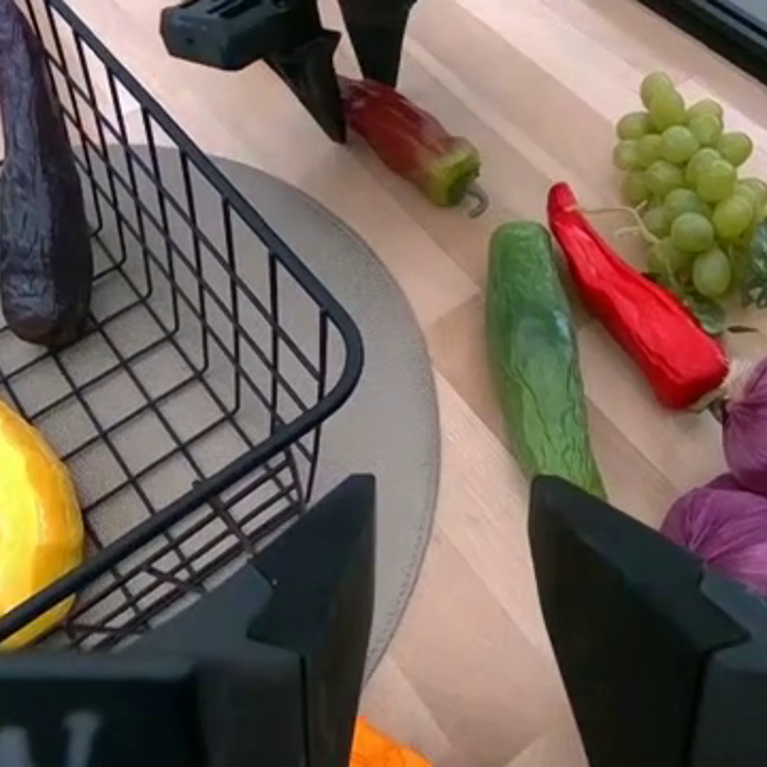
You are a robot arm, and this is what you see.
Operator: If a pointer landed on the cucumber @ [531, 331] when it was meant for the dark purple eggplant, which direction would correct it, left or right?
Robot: Left
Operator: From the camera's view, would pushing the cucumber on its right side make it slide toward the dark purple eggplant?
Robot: Yes
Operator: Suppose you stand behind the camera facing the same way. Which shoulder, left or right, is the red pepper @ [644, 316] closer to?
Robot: Right
